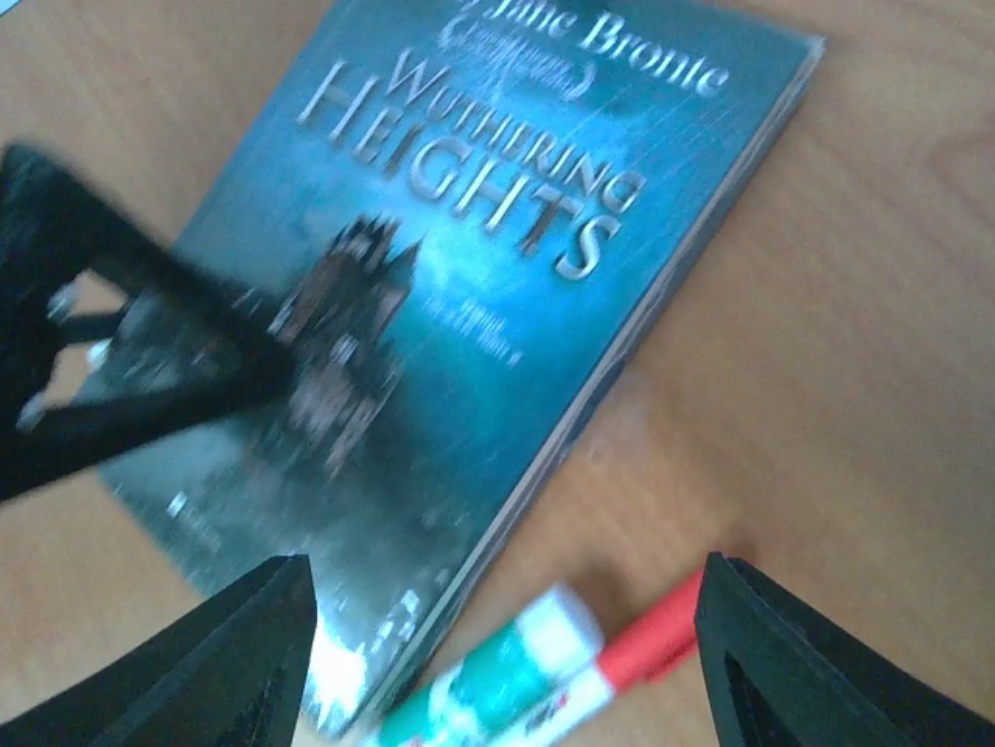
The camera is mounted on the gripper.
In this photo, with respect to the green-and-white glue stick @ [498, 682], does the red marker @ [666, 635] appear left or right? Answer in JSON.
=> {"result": "right"}
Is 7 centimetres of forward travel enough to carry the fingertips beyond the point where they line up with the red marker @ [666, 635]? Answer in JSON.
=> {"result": true}
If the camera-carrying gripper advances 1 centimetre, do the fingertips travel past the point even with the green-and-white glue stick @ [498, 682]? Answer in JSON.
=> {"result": false}
